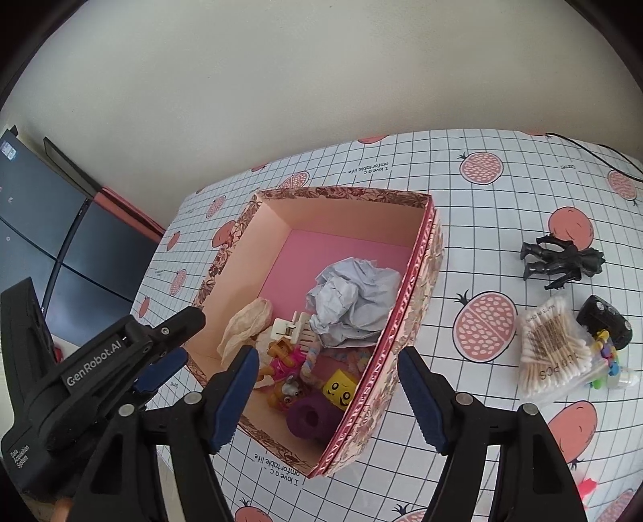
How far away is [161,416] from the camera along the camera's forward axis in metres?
0.06

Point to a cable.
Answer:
(590, 151)

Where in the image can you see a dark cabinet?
[60, 240]

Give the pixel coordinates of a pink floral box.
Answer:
[418,289]

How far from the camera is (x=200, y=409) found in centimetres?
6.5

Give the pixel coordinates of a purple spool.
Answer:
(309, 420)

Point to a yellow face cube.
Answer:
[340,388]

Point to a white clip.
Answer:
(287, 327)

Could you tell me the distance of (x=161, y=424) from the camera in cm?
5.7
